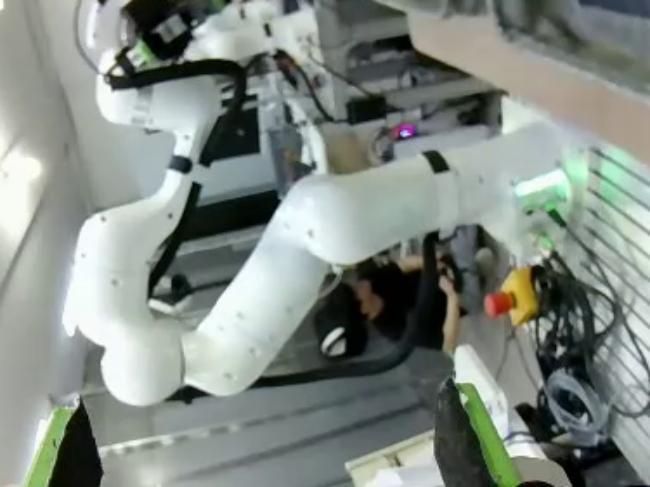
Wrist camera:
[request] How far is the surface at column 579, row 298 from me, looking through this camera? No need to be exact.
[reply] Estimated at 0.9 meters.
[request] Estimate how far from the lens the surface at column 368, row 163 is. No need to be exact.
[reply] It's about 2.8 meters away.
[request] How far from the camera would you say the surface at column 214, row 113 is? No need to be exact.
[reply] Its depth is about 0.9 meters.
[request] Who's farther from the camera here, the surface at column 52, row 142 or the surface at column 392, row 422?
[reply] The surface at column 52, row 142 is more distant.
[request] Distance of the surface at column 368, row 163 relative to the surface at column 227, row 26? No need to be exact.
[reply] My estimate is 0.9 meters.
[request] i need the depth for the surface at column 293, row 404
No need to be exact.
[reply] I'd say 4.2 meters.
